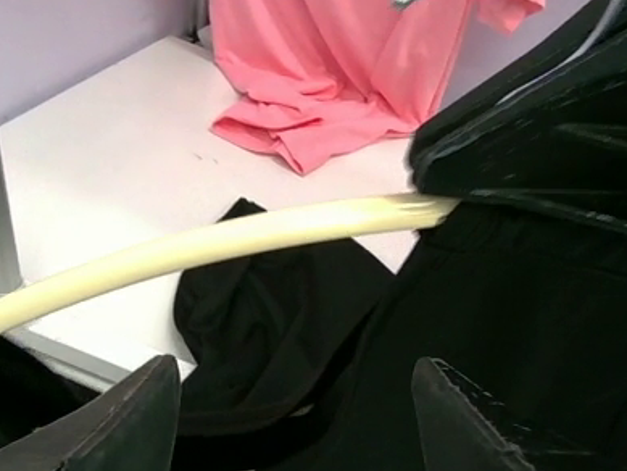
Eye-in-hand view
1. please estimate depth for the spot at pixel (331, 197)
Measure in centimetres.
69.5 centimetres.
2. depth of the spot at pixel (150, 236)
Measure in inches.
23.8 inches.
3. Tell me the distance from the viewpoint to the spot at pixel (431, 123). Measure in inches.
6.7 inches.
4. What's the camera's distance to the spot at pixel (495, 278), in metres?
0.193 metres.
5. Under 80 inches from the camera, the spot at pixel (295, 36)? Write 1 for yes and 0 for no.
1
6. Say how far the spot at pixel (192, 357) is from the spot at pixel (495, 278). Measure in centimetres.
35.6 centimetres.
